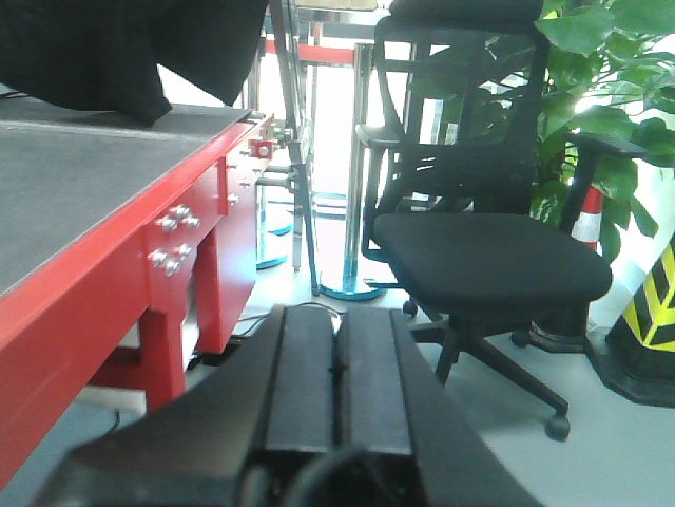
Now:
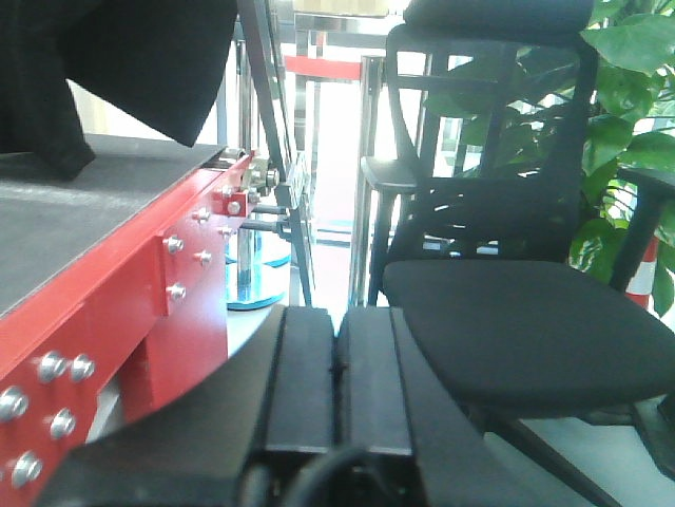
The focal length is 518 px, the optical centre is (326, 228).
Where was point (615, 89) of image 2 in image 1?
[564, 68]
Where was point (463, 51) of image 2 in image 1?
[443, 40]
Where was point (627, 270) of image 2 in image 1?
[571, 217]
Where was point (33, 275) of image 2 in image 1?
[161, 167]
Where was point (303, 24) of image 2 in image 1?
[304, 17]
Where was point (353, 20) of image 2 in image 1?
[347, 13]
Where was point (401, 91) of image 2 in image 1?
[388, 73]
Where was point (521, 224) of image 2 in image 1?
[488, 181]
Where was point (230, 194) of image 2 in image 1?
[261, 141]
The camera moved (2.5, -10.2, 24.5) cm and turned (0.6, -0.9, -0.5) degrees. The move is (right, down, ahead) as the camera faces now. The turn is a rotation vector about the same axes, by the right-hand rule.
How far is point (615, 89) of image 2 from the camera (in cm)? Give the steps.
Same point in image 1: (564, 68)
Lens distortion: small
Without the rotation = (564, 68) rotated by (-0.6, 0.9, 0.5) degrees = (575, 75)
Parallax in x = 575 - 615 = -40 px
Pixels from centre = 575 - 326 = 249 px
Depth = (focal length * move right - pixels from centre * move ahead) / parallax = (518 * 2.5 - 249 * 24.5) / (-40) = (1295 - 6100.5) / (-40) = -4805.5 / (-40) = 120.1 cm
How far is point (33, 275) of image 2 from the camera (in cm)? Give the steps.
Same point in image 1: (161, 167)
Lens distortion: small
Without the rotation = (161, 167) rotated by (-0.6, 0.9, 0.5) degrees = (171, 171)
Parallax in x = 171 - 33 = 138 px
Pixels from centre = 171 - 326 = -155 px
Depth = (focal length * move right - pixels from centre * move ahead) / parallax = (518 * 2.5 - (-155) * 24.5) / 138 = (1295 - (-3797.5)) / 138 = 5092.5 / 138 = 36.9 cm
